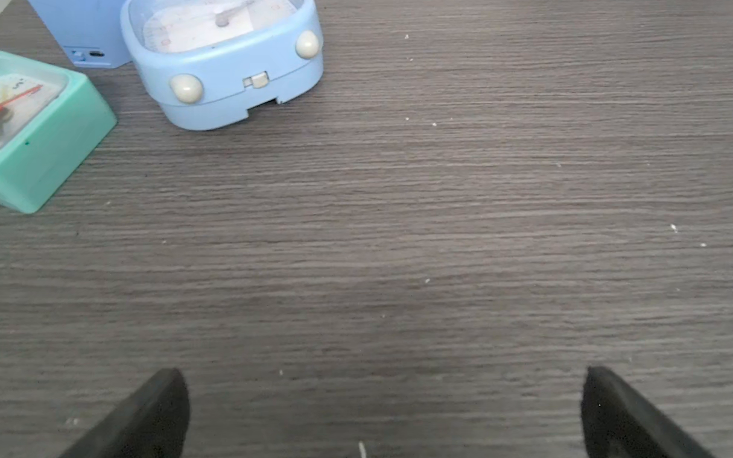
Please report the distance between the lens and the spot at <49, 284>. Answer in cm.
approximately 17.8 centimeters

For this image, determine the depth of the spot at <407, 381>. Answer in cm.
approximately 15.8 centimeters

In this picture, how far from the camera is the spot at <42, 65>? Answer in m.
approximately 0.194 meters

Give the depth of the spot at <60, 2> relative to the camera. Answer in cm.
approximately 20.0 centimeters

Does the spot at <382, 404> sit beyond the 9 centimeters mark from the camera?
yes

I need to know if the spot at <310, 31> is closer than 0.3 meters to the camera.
yes

